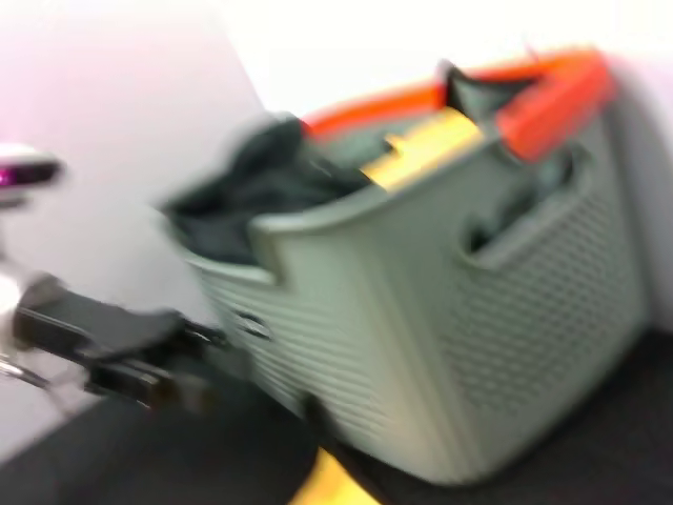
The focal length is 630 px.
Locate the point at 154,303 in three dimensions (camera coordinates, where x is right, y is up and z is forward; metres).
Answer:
(-0.219, -0.057, 0.738)

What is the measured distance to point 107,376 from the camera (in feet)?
1.40

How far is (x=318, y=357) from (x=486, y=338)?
0.363 feet

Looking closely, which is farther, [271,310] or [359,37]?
[359,37]

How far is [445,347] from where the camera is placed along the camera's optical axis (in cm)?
35.8

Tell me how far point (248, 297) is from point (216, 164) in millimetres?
346

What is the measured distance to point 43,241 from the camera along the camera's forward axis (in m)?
0.67

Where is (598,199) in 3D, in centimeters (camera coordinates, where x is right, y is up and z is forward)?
(16.5, 3.6, 41.6)

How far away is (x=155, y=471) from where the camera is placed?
52.5 cm

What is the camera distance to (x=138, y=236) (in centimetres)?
72.1

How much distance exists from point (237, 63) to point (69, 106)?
0.20 m

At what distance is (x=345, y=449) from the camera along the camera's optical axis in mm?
457

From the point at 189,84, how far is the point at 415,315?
0.50m

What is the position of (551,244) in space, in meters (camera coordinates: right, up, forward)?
(0.127, 0.006, 0.391)

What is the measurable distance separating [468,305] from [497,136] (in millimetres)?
95

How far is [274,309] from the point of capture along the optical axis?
0.42m

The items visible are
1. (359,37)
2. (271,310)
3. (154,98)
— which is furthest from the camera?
(154,98)

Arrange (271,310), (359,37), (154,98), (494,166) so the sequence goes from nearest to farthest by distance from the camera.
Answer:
(494,166), (271,310), (359,37), (154,98)

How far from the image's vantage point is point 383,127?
1.762 feet

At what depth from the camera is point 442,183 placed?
335mm

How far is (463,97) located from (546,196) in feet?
0.34

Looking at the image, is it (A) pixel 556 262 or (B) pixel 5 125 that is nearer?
(A) pixel 556 262

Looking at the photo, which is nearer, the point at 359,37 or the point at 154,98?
the point at 359,37
